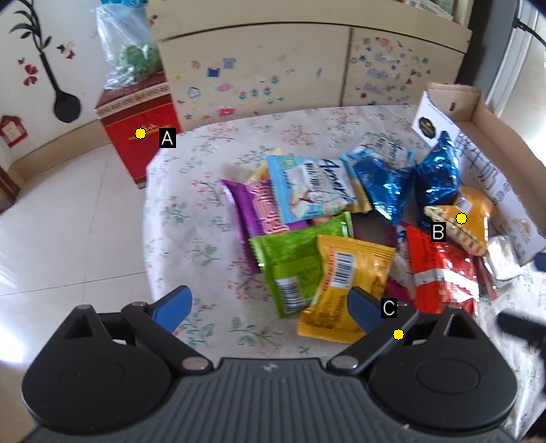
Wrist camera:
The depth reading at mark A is 519 millimetres.
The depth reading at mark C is 71 millimetres.
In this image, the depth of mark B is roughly 190 millimetres.
